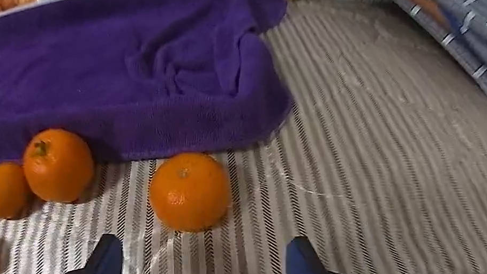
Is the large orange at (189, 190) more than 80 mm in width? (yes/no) no
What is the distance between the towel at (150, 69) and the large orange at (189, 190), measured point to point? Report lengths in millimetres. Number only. 133
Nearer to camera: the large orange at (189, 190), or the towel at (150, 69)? large orange
